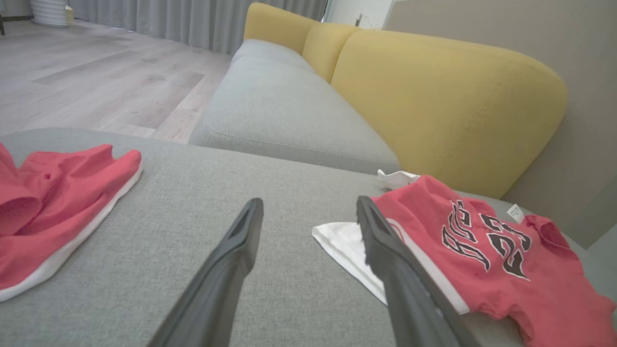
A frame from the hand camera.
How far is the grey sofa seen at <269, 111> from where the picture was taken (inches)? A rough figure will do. approximately 25 inches
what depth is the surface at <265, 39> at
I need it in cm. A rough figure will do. approximately 251 centimeters
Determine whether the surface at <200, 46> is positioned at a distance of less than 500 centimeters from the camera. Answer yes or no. yes
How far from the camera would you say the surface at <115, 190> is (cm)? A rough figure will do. approximately 23 centimeters
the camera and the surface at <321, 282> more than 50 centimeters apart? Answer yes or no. no
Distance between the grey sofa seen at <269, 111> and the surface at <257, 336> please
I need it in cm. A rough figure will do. approximately 55 centimeters
